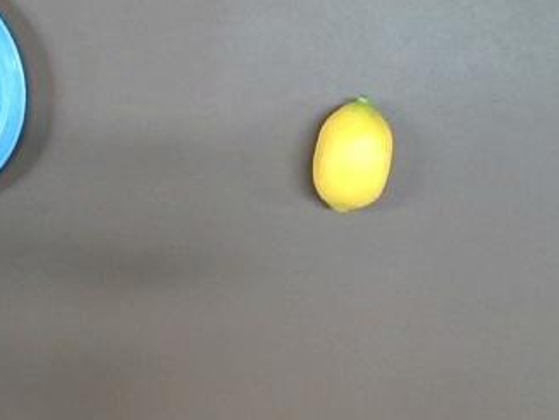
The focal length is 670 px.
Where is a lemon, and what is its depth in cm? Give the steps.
Pixel: (351, 160)
Endpoints: (352, 102), (352, 209)
Size in pixels = 209 - 102 = 107 px
Real size ≈ 8.5 cm
Distance from the camera = focal length × real size / size in pixels = 670 × 8.5 / 107 = 53.2 cm
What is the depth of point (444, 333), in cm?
60.3
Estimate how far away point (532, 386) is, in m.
0.607
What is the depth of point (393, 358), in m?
0.614
